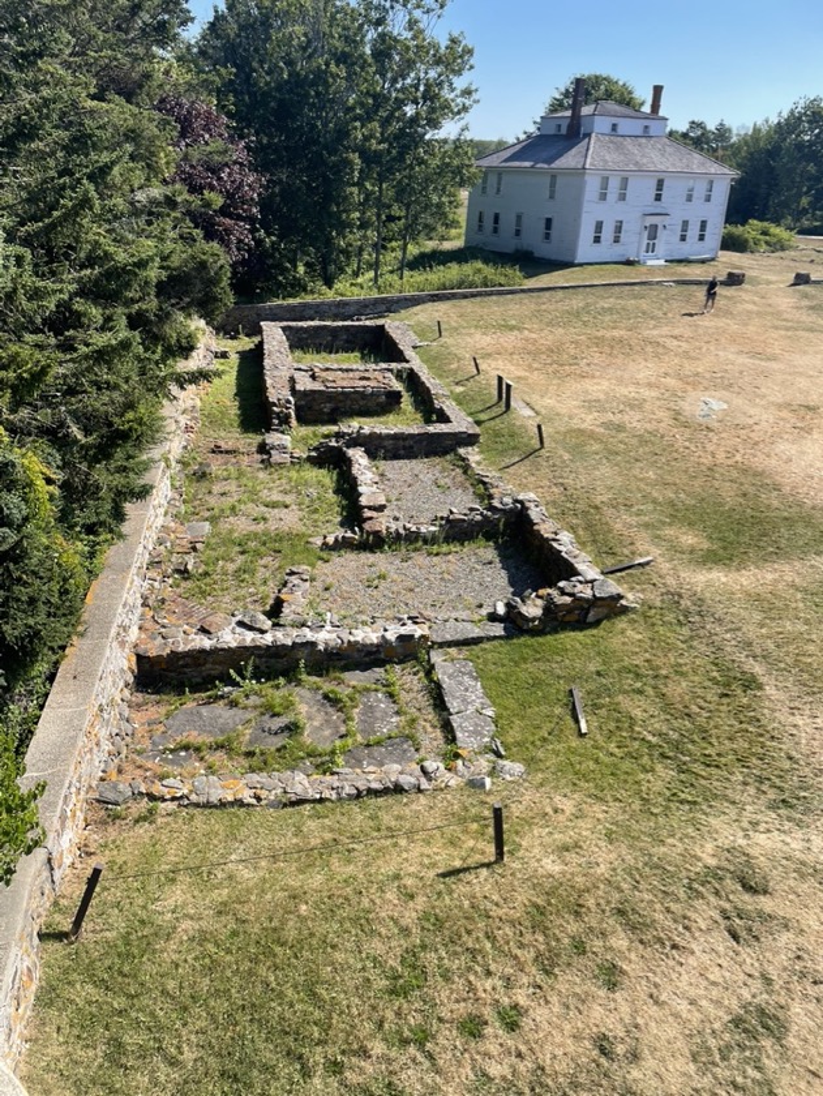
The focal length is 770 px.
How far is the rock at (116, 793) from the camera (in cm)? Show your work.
Endpoints: (96, 793), (133, 793)
Physical size ≈ 36.5 cm
Size in the image = 133 − 96 = 37 px
Distance from the camera = focal length × physical size / size in the image = 770 × 36.5 / 37 = 759.6 cm
